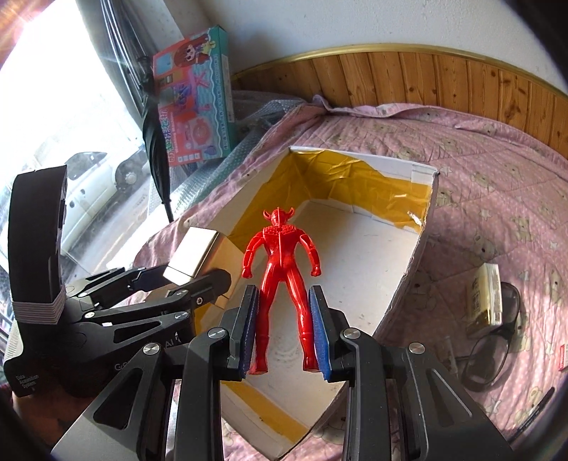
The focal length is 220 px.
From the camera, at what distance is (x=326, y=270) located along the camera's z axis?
12.08 inches

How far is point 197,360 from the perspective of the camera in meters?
0.061

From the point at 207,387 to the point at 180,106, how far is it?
0.862 metres

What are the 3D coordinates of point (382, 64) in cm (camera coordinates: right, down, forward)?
(27.9, -47.5, 41.8)

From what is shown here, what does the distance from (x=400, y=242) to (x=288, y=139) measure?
44.9 centimetres

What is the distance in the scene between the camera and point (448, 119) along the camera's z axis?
39.1 cm

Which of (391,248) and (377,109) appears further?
(377,109)

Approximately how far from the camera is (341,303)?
10.48 inches

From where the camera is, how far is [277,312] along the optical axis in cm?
29.1

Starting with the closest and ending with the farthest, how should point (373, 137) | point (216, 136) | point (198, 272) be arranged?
point (198, 272), point (373, 137), point (216, 136)

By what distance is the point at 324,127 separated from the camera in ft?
1.871

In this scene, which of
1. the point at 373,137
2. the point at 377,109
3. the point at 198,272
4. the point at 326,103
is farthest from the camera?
the point at 326,103

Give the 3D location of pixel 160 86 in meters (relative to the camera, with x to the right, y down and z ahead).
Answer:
(-0.464, -0.573, 0.599)

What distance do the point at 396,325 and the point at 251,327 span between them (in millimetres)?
212

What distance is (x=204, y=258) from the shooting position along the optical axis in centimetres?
17.4

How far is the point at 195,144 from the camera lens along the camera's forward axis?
2.373ft

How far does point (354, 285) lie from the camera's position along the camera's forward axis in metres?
0.275

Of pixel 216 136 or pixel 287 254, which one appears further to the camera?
pixel 216 136

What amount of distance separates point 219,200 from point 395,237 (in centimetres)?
39.2

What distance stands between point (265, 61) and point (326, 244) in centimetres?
77.9

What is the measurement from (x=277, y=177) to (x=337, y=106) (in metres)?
0.505

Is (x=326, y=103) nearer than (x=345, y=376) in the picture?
No

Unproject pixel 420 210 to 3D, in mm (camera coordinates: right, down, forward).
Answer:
(191, -35, 256)
